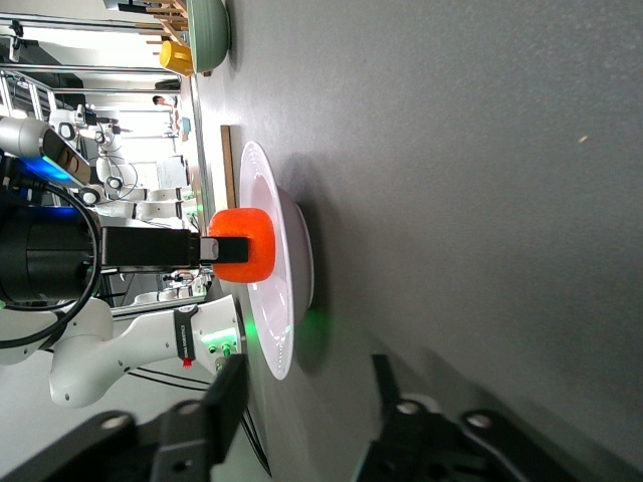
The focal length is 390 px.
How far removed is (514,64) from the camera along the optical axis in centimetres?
11.7

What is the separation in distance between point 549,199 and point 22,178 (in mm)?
372

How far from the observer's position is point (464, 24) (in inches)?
5.28

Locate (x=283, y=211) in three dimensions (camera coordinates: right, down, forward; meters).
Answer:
(-0.029, -0.022, 0.278)

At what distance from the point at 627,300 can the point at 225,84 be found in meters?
0.741

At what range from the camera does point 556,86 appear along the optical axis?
10.5 cm

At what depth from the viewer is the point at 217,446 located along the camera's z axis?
0.124m

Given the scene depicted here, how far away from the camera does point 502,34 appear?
0.392ft

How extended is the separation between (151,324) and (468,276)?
871 millimetres

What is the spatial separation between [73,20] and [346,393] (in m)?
2.254

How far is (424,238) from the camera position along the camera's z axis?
0.172 metres

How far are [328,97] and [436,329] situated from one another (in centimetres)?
16.8

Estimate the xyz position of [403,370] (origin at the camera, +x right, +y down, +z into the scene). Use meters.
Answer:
(0.041, 0.066, 0.202)

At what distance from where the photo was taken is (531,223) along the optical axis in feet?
0.384

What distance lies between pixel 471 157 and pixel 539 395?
0.268ft

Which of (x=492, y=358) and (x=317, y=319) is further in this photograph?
(x=317, y=319)

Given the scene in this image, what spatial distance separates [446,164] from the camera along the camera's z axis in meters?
0.152

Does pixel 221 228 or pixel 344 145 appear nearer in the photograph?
pixel 344 145

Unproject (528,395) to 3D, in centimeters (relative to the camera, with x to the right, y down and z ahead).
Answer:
(6.6, 5.0, 12.5)

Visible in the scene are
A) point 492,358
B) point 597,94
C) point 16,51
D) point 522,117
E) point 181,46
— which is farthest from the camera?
point 16,51

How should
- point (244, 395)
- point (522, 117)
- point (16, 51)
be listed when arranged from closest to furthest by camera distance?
1. point (522, 117)
2. point (244, 395)
3. point (16, 51)

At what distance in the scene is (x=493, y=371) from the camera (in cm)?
13.9

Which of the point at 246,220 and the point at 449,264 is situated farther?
the point at 246,220
